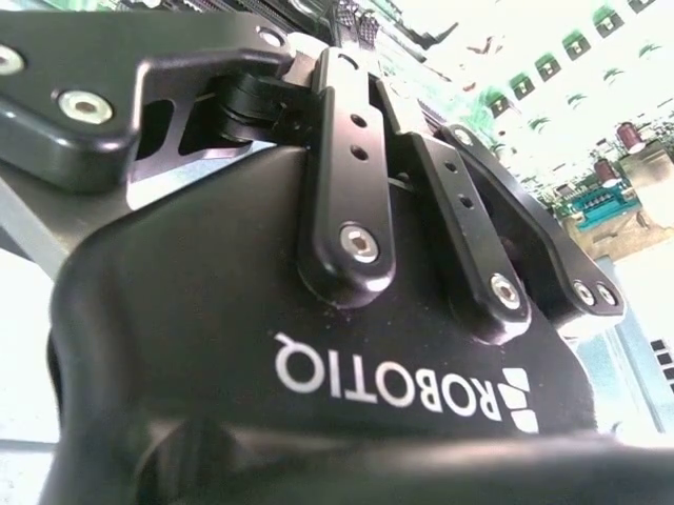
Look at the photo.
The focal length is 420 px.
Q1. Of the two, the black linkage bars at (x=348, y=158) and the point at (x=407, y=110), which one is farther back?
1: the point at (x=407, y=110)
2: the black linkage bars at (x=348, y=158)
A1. 1

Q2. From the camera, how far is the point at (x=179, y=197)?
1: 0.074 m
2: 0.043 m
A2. 1

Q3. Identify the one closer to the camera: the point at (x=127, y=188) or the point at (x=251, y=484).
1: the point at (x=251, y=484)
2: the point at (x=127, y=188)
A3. 1

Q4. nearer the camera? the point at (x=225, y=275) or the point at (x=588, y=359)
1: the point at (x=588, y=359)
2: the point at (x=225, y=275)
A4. 2

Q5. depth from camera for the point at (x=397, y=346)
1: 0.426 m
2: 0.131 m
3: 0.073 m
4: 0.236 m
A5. 3

